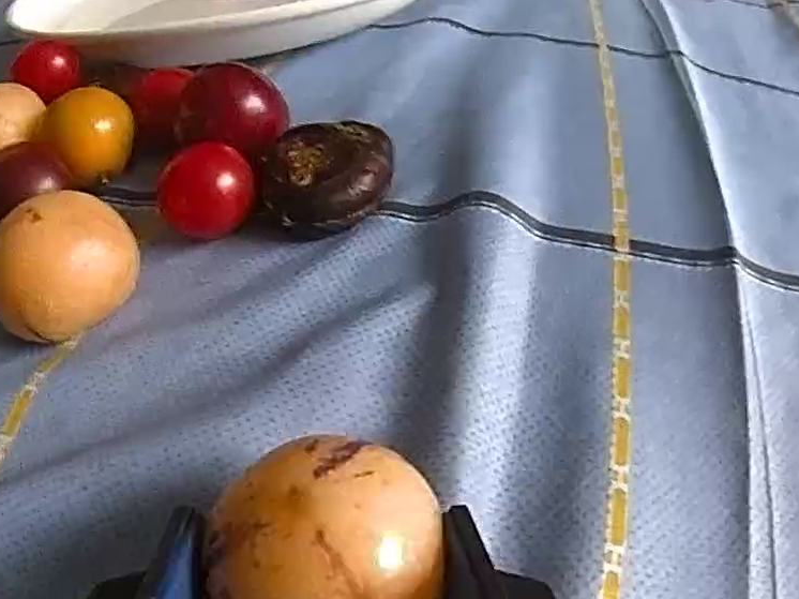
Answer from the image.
> If a horizontal line swept down the image from its top edge, which would it touch first, the red tomato at (207, 190) or the orange-yellow fruit at (326, 538)?
The red tomato.
> If this photo were flipped horizontally, which side would the red tomato at (207, 190) be on, left or right?
Right.
> In photo terms, if a rope tied to the red tomato at (207, 190) is pulled rightwards, does the red tomato at (207, 190) move toward the centre or away from the centre?
Toward the centre.
> Suppose a depth sensor's output is colored so far things are bright and near things are dark. Which of the dark wrinkled fruit at (319, 176) or the orange-yellow fruit at (326, 538) shows up brighter?
The dark wrinkled fruit.
